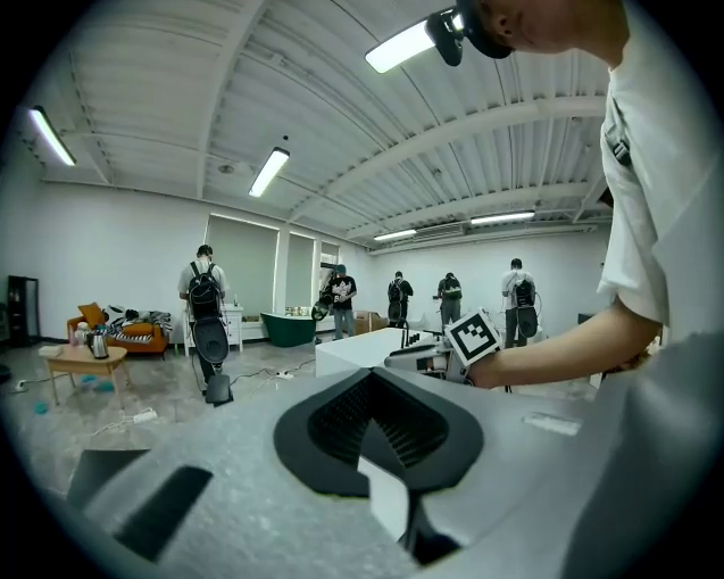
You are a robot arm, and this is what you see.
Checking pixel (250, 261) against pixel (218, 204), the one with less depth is pixel (218, 204).
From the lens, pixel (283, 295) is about 12.5 feet away.
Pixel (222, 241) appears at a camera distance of 9.5 feet.
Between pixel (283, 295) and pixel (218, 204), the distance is 7.8 feet.
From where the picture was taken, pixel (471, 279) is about 12.9 feet away.
